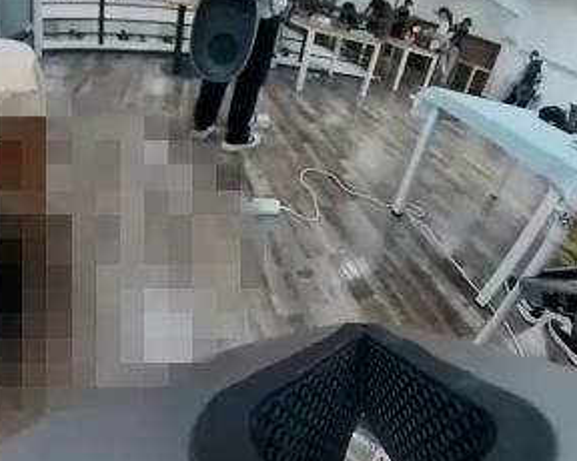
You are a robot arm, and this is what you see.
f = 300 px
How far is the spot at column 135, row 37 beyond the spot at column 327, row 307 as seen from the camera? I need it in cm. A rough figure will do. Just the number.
212
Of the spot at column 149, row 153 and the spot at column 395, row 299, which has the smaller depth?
spot at column 395, row 299
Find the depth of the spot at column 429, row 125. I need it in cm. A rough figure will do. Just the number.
131
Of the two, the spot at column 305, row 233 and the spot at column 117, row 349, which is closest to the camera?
spot at column 117, row 349
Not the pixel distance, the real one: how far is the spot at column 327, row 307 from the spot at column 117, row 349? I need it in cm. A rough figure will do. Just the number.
73
